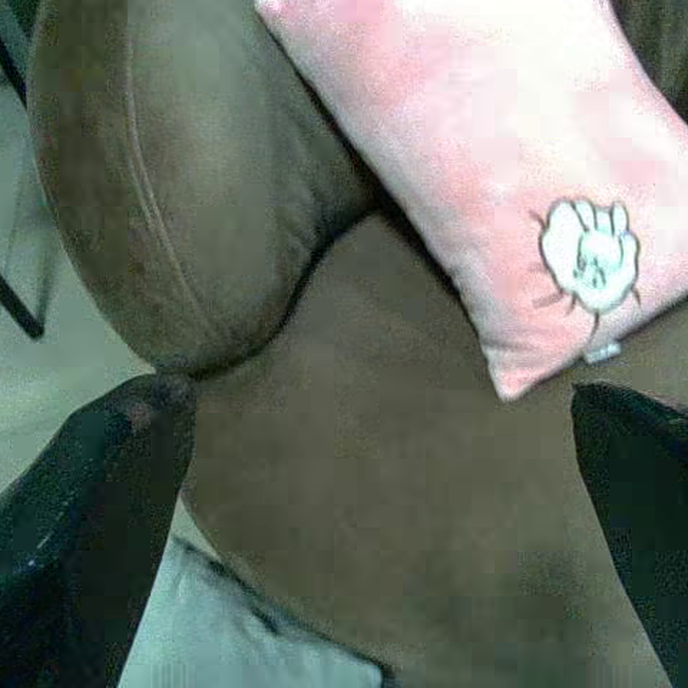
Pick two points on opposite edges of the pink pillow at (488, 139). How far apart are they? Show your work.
Real size ~ 22.3 cm
Edges: (396, 198), (631, 51)
Size in the image = sqrt((631 - 396)**2 + (198 - 51)**2) = 277 px
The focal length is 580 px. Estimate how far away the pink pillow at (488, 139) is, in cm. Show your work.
Distance from the camera = focal length * real size / size in the image = 580 * 22.3 / 277 = 46.7 cm
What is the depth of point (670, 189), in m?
0.44
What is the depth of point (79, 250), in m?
0.42
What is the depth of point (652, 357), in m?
0.47
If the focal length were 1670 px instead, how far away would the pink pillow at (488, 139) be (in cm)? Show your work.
Distance from the camera = focal length * real size / size in the image = 1670 * 22.3 / 277 = 134.4 cm
